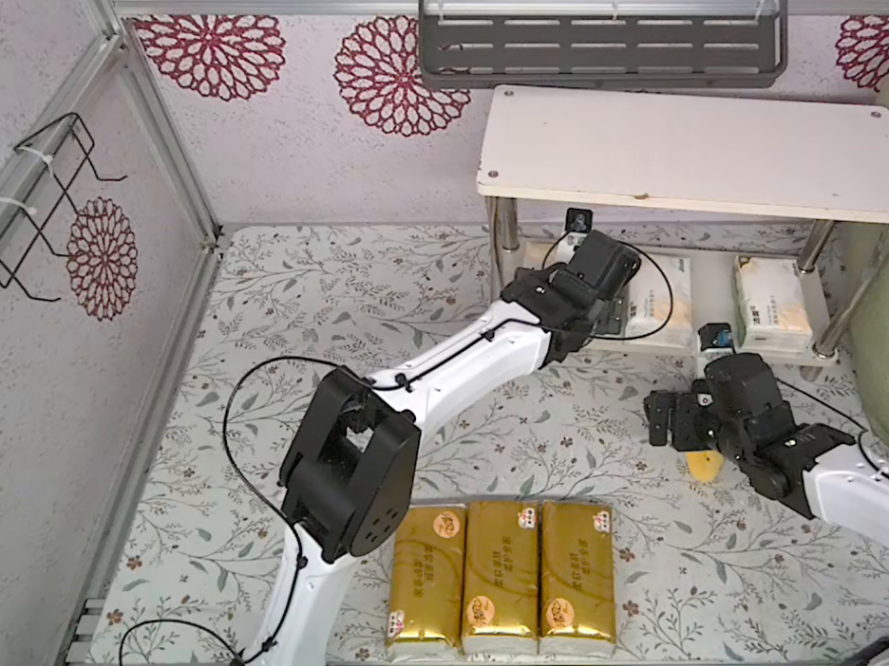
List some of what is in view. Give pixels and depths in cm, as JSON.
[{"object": "small yellow object", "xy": [705, 467], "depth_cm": 92.9}, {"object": "white two-tier shelf", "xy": [773, 157], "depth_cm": 83.8}]
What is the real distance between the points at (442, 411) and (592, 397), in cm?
48.9
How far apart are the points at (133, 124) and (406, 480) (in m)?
0.811
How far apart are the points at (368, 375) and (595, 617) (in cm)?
48.0
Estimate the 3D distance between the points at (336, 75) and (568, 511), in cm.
70.8
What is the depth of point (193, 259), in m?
1.259
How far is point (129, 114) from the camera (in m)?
1.045
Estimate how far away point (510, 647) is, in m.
0.773
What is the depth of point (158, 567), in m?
0.874
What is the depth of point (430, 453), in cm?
96.7
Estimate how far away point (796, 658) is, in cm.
80.4
